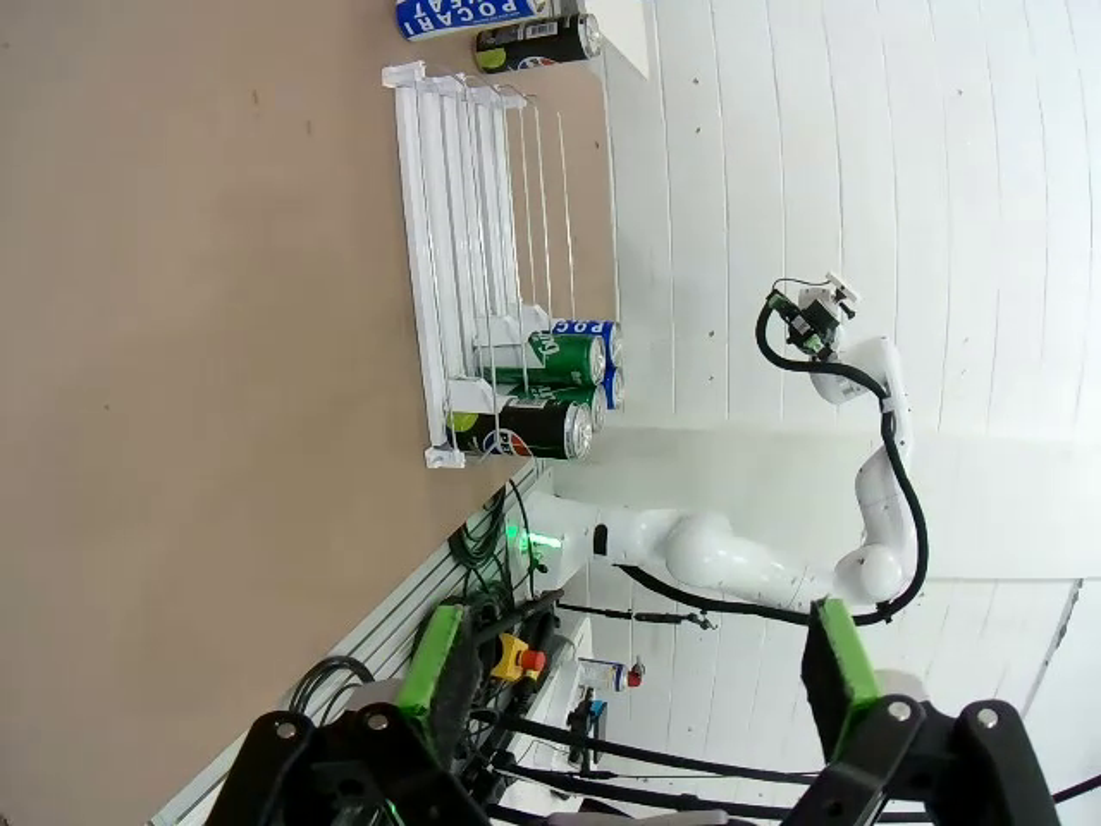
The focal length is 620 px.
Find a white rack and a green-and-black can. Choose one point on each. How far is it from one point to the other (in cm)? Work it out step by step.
White rack: pixel (453, 121), depth ≈ 58.2 cm
Green-and-black can: pixel (559, 360), depth ≈ 62.3 cm
Difference in the image plane ≈ 26.8 cm
Depth difference = 62.3 − 58.2 = 4.1 cm
Straight-line distance = √(difference in the image plane² + depth difference²) = √(26.8² + 4.1²) = 27.1 cm
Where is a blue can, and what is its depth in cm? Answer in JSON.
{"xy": [422, 24], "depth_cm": 48.5}
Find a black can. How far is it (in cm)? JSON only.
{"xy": [534, 43], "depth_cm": 58.8}
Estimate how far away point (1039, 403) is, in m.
1.638
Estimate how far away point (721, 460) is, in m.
2.095
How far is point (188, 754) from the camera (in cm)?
32.3
